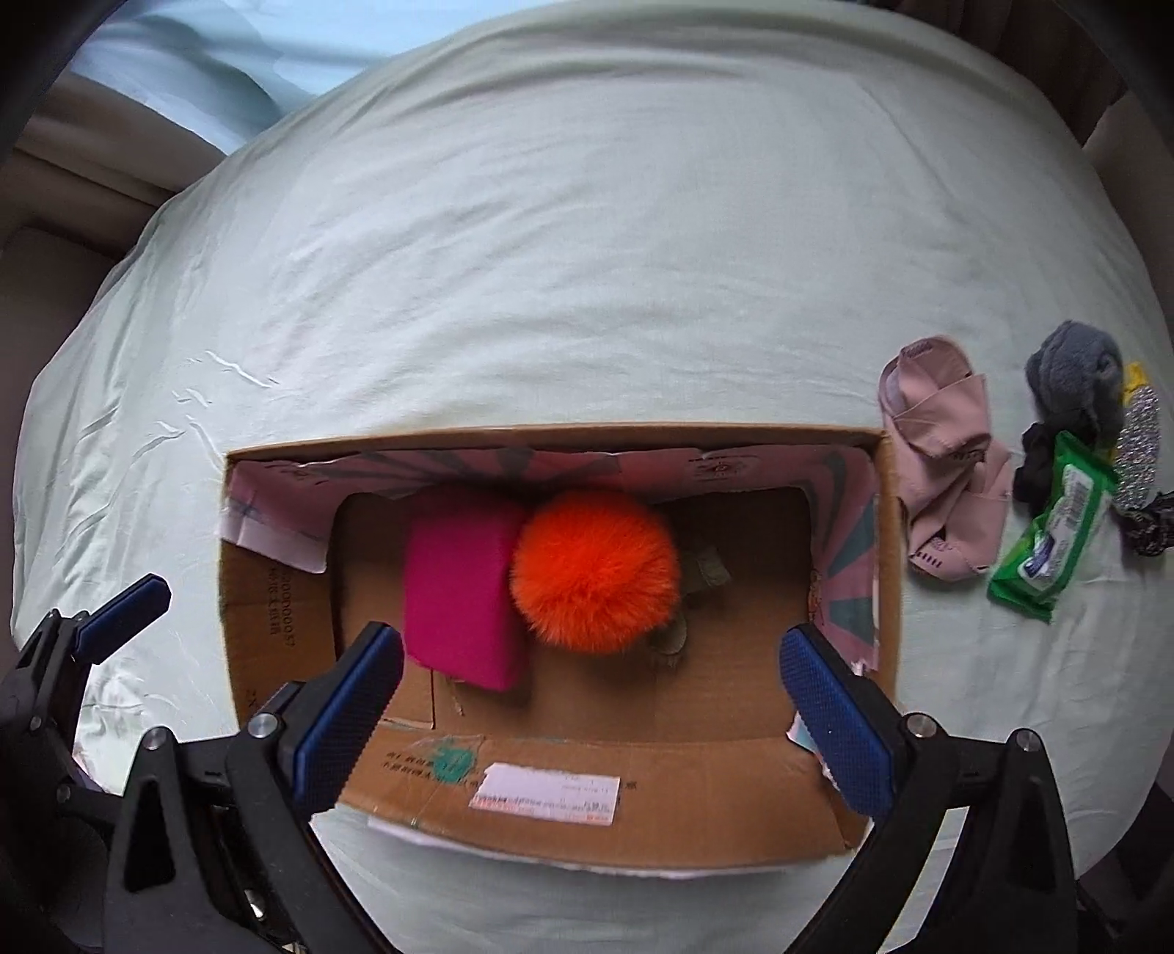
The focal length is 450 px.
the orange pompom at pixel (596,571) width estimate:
0.070 m
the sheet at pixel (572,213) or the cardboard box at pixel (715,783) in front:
the cardboard box
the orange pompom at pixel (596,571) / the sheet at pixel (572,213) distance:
0.238 m
